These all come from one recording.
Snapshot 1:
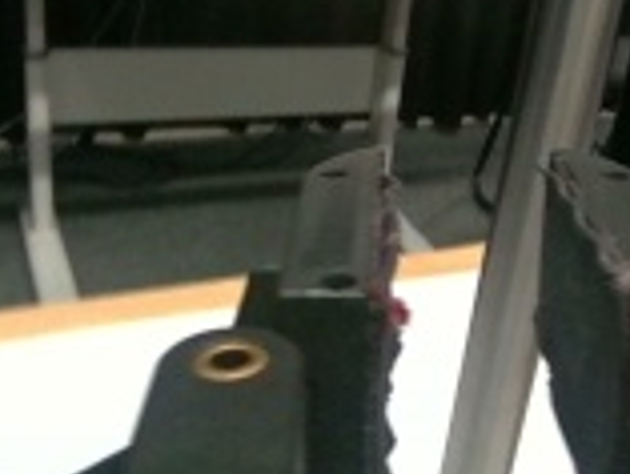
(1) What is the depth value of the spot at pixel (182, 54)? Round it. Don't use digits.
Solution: one hundred sixty-seven centimetres
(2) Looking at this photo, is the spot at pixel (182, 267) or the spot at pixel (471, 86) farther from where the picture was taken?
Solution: the spot at pixel (471, 86)
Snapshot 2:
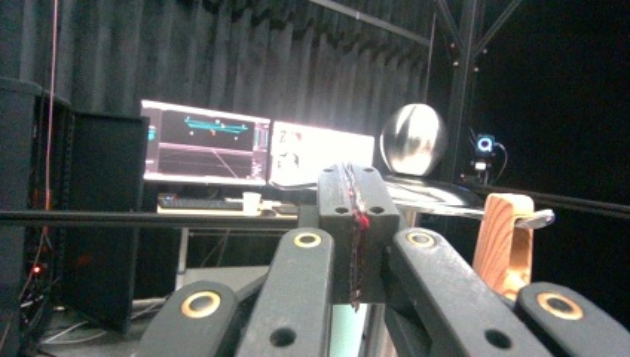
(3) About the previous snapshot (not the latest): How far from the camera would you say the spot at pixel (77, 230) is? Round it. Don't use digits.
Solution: one hundred eighty centimetres
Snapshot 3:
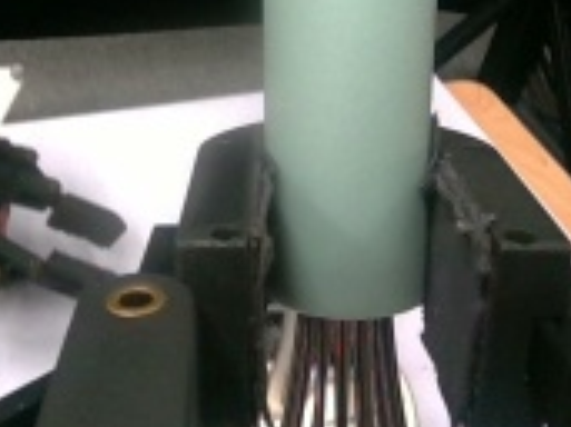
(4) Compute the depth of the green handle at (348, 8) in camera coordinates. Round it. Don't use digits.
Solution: nine centimetres
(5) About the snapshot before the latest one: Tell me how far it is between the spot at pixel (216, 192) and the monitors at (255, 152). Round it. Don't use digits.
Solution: twenty-eight centimetres
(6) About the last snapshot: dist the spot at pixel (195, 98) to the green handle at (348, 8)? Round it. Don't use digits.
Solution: one hundred thirty-two centimetres
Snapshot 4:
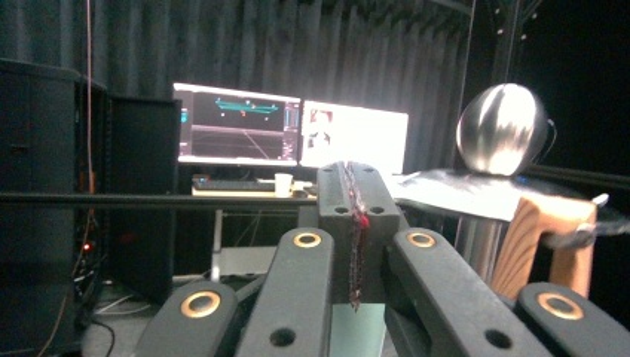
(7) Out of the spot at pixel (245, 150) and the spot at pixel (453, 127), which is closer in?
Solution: the spot at pixel (245, 150)
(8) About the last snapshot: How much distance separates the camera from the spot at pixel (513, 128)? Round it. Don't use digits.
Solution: twelve centimetres
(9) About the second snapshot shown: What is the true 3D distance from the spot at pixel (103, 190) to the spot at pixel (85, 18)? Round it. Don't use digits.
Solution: eighty-eight centimetres
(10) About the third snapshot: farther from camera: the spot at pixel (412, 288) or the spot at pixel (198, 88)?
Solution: the spot at pixel (198, 88)
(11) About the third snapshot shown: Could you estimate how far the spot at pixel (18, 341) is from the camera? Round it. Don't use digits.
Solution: forty centimetres
